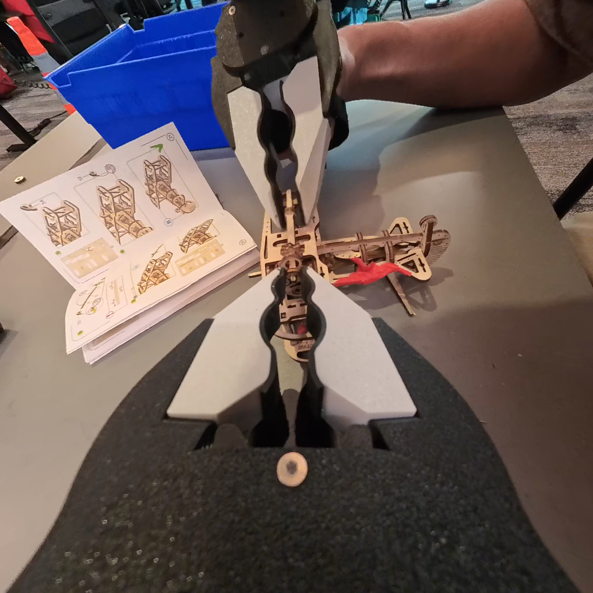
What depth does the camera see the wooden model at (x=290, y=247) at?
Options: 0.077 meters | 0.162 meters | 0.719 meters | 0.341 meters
0.162 meters

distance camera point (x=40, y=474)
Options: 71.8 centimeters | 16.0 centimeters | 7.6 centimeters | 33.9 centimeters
16.0 centimeters

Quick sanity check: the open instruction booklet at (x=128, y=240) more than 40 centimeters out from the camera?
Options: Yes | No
No

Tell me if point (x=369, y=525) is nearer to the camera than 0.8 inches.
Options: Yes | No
No

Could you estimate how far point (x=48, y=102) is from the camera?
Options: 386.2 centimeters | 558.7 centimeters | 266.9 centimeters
266.9 centimeters

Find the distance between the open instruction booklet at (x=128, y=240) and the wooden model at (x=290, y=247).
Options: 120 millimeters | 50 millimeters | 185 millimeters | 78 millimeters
185 millimeters

